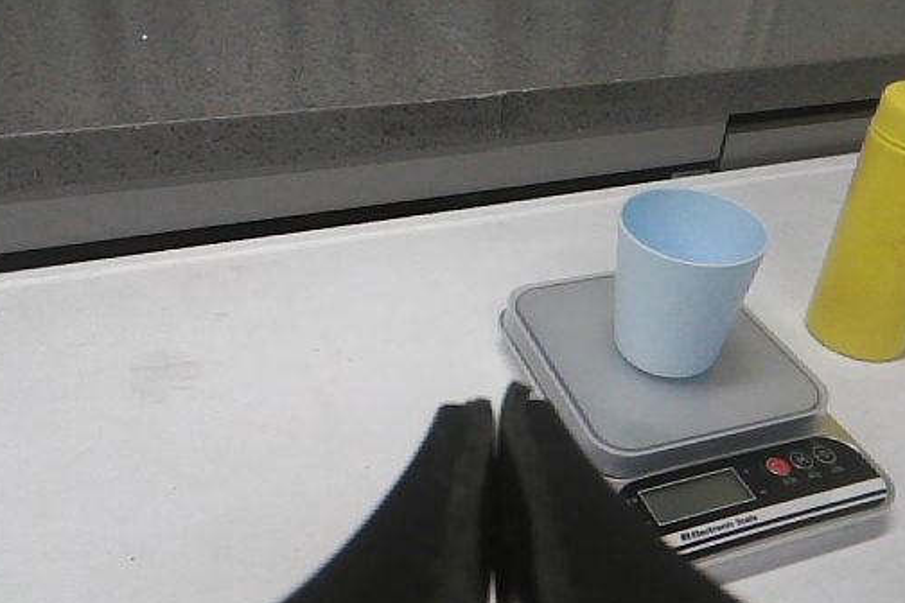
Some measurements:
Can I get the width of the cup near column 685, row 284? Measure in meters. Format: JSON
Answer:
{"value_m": 0.07}
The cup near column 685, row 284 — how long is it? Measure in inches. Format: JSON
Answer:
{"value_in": 4}
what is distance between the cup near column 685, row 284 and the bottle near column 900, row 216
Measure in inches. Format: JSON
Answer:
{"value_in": 6}
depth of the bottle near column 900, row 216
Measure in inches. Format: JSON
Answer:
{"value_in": 20}
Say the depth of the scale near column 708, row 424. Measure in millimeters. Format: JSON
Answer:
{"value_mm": 449}
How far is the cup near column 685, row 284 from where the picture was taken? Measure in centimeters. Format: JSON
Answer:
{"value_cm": 43}
